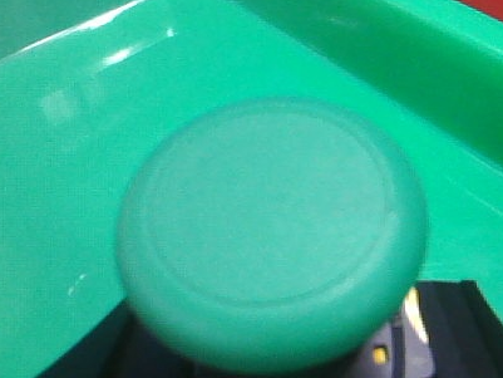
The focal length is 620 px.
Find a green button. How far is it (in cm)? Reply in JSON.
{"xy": [271, 248], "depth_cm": 6.8}
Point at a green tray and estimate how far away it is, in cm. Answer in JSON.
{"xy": [73, 45], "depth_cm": 23.7}
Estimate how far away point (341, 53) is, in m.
0.21
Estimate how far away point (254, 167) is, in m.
0.07
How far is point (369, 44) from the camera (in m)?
0.20
